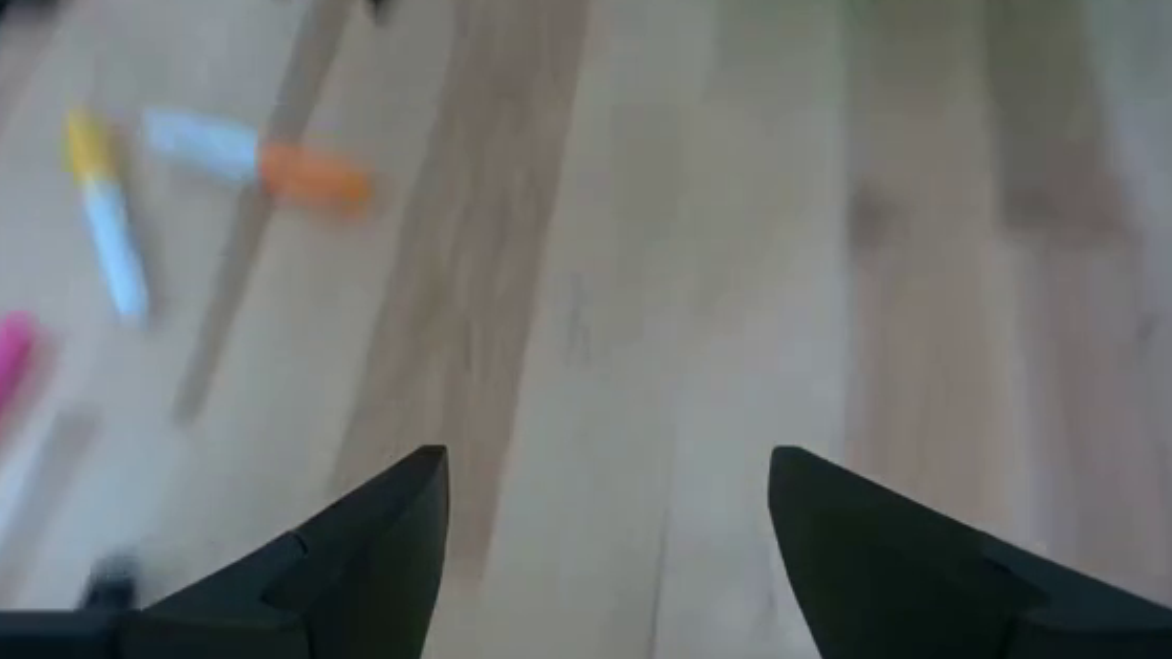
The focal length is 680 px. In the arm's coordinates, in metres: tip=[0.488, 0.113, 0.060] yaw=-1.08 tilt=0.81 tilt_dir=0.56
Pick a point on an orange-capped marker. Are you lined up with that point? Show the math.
Orange-capped marker: at (261, 160)
Where the gripper would land if lowered vertically: (606, 541)
Offset right in the image ≈ -0.107 m
Offset up in the image ≈ 0.120 m
Image right, in the arm's axes = (cos(yaw), sin(yaw)) = (cos(-1.08), sin(-1.08)) = (0.471, -0.882)
Image up, in the arm's axes = (-sin(yaw), cos(yaw)) = (0.882, 0.471)
Move = offset right × image right + offset up × image up = -0.107 × (0.471, -0.882) + 0.120 × (0.882, 0.471) = (0.055, 0.151) m
New position = tip + move = (0.488, 0.113) + (0.055, 0.151) = (0.543, 0.264) m
Distance to move = √(0.055² + 0.151²) = 0.161 m
Lined up (within 0.02 m)? 0.161 ≥ 0.02, so no
